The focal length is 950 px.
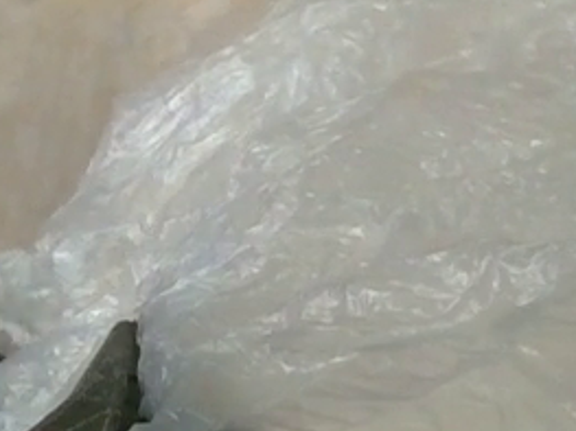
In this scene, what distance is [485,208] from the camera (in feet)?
0.834

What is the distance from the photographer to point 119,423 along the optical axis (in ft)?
0.325

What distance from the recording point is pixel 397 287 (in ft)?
0.811

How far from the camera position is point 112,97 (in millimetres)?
531

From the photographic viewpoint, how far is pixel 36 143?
23.15 inches

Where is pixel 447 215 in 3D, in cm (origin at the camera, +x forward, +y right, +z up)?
(25.3, 4.1, 0.0)

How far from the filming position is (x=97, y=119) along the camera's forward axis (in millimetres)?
541

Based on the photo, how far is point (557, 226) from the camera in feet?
0.827

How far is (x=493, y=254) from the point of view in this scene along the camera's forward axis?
0.252 meters

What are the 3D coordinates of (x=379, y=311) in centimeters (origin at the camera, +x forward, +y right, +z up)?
(24.5, 2.2, -2.4)

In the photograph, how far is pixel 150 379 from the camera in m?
0.116
